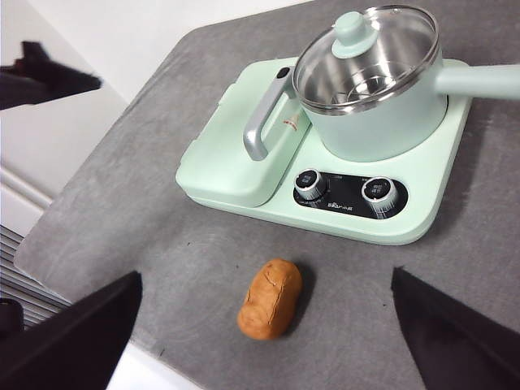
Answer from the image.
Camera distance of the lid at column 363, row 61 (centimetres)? 38.9 centimetres
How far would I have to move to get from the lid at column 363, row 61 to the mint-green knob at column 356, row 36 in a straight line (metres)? 0.033 metres
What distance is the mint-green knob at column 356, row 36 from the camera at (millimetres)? 364 millimetres
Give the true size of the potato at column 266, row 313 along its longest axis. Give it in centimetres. 8.9 centimetres
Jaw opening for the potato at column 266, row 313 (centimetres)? 5.6 centimetres
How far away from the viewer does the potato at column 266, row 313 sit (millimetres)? 384 millimetres
